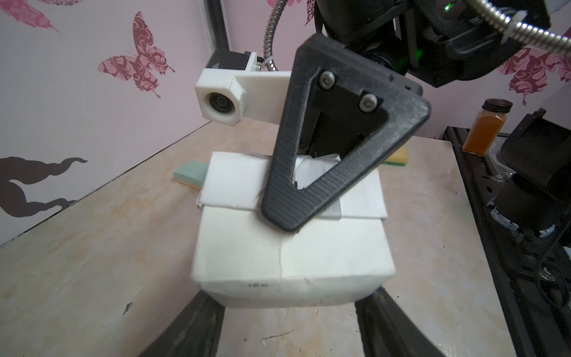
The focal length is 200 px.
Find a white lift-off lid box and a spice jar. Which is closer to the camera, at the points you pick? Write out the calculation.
White lift-off lid box: at (258, 265), depth ≈ 6.6 cm
Spice jar: at (492, 115), depth ≈ 41.8 cm
Comparison: 6.6 < 41.8
Closer to the camera: white lift-off lid box
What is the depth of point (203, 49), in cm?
64.8
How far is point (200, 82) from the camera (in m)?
0.137
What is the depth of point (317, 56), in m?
0.091
